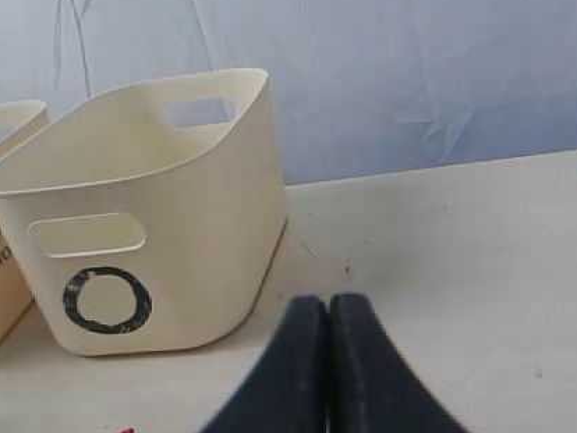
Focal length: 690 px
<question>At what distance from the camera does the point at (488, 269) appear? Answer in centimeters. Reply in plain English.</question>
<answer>Relative to the camera, the point at (488, 269) sits at a depth of 52.6 centimeters.</answer>
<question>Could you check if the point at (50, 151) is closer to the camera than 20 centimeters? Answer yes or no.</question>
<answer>No</answer>
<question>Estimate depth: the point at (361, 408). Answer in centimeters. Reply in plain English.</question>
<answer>From where the picture was taken, the point at (361, 408) is about 8.2 centimeters away.</answer>
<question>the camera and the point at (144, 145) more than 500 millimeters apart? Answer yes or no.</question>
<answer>Yes</answer>
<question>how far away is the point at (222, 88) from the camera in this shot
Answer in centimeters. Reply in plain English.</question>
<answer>The camera sees the point at (222, 88) at a depth of 64.1 centimeters.</answer>
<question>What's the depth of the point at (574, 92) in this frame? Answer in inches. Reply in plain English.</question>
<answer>From the lens, the point at (574, 92) is about 30.0 inches away.</answer>
